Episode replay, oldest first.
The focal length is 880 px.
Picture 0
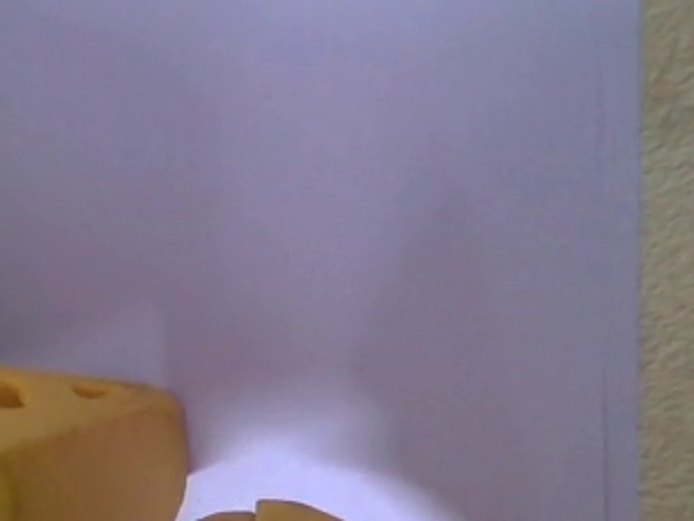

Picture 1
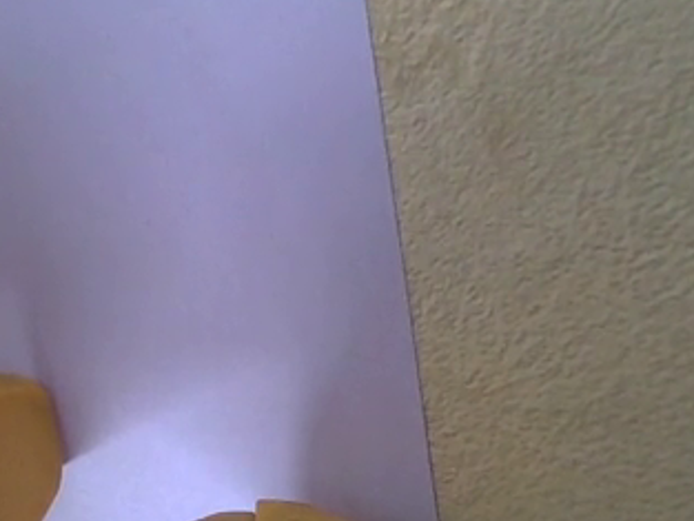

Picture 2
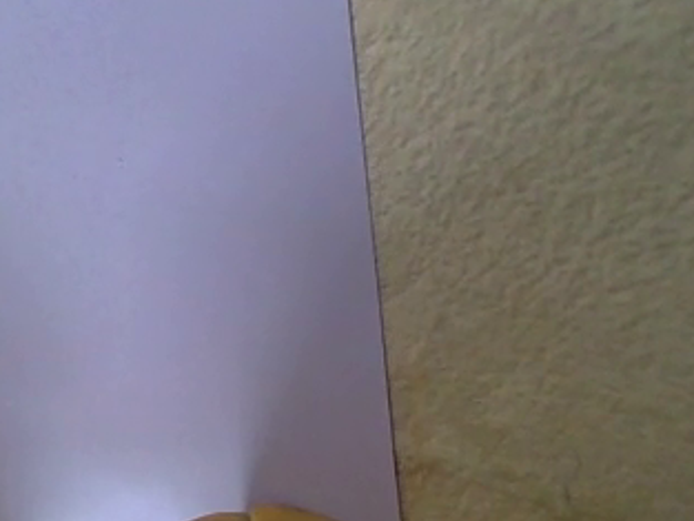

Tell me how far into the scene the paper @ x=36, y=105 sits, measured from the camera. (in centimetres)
8.1cm

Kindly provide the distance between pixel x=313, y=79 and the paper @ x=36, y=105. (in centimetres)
3.2cm

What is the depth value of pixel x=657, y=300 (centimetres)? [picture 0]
7.6cm

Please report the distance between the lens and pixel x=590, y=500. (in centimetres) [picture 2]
6.6cm

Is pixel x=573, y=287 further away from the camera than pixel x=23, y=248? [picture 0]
no

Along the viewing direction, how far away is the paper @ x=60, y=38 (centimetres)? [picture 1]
9.0cm

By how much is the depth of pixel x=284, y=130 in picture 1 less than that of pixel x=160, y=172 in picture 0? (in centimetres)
3.2cm

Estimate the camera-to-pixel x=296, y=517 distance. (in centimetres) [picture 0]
8.8cm

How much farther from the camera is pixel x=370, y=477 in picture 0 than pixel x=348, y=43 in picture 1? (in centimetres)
3.2cm

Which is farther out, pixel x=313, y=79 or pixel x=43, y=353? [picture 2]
pixel x=43, y=353

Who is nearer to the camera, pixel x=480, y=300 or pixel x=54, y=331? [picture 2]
pixel x=480, y=300

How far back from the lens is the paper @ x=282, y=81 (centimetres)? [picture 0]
9.6cm

